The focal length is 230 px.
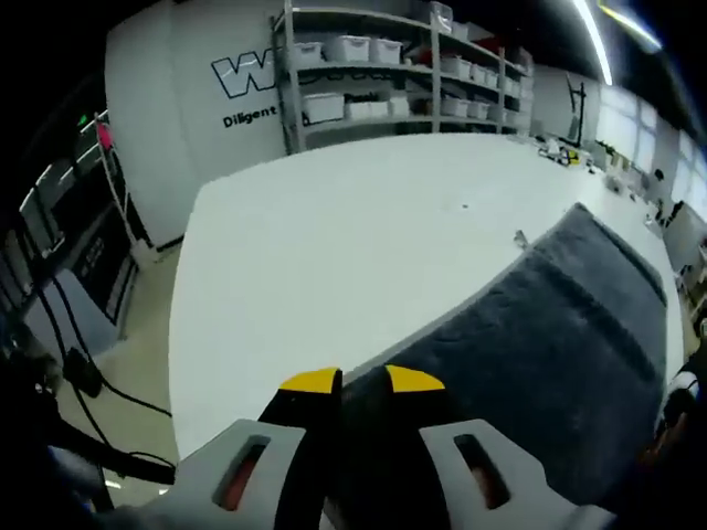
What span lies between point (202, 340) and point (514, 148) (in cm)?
129.4

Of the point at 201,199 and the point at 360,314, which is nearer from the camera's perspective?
the point at 360,314

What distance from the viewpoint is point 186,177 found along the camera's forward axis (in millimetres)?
1654

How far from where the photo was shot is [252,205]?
1.392ft

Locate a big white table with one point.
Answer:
(331,243)

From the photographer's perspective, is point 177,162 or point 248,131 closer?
point 177,162

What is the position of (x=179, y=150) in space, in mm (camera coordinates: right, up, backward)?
(-1623, 1040, -1484)

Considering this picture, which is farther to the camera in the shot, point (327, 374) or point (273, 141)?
point (273, 141)

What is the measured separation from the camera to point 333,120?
6.269 feet

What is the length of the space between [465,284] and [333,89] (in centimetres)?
260.6

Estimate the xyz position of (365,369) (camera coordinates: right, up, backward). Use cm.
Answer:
(0.6, -8.3, -17.4)

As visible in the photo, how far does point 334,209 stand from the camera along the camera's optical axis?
1.245 ft

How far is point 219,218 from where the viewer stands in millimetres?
405

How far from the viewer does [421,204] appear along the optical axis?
1.243 feet

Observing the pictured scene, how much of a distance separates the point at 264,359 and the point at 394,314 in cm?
12.7

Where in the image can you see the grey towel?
(552,353)

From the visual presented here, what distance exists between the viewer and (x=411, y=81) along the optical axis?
2.274 m

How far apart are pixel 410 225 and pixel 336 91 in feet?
8.170

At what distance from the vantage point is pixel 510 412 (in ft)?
0.411
